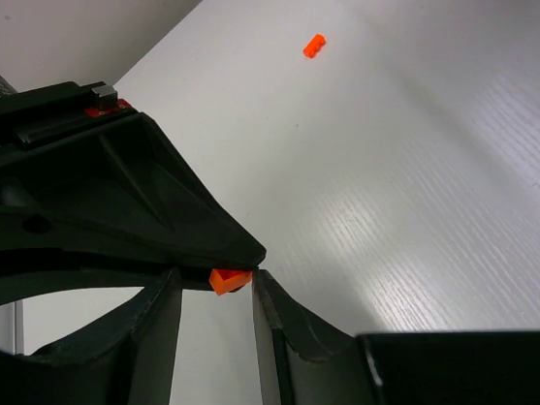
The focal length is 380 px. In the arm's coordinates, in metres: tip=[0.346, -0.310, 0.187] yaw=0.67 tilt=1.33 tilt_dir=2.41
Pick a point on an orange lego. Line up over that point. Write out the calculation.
Orange lego: at (319, 41)
Spot straight below the gripper: (216, 280)
Offset right in the image ~ -0.002 m
Offset up in the image ~ 0.304 m
Image right, in the arm's axes = (cos(yaw), sin(yaw)) = (cos(0.67), sin(0.67)) = (0.784, 0.621)
Image up, in the arm's axes = (-sin(yaw), cos(yaw)) = (-0.621, 0.784)
Move = offset right * image right + offset up * image up = -0.002 * (0.784, 0.621) + 0.304 * (-0.621, 0.784) = (-0.190, 0.237) m
Target = tip + move = (0.346, -0.310) + (-0.190, 0.237) = (0.156, -0.073) m
Length of the move = sqrt((-0.190)**2 + 0.237**2) = 0.304 m
Lined up before moving (within 0.02 m)? 0.304 >= 0.02, so no
